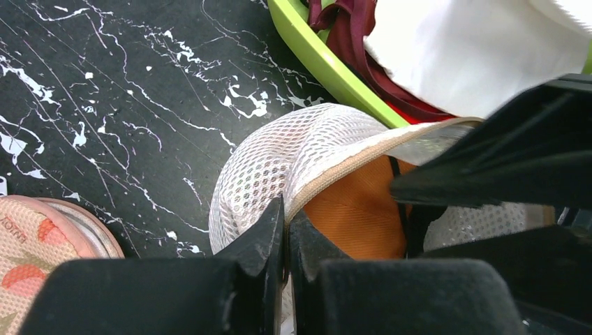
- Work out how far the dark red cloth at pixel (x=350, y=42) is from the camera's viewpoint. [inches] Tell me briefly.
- I'd estimate 9.6 inches.
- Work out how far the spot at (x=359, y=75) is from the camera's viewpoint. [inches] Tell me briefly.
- I'd estimate 9.4 inches.
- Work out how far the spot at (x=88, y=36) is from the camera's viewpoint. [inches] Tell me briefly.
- I'd estimate 10.1 inches.
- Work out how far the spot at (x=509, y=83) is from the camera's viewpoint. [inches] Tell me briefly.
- I'd estimate 8.6 inches.
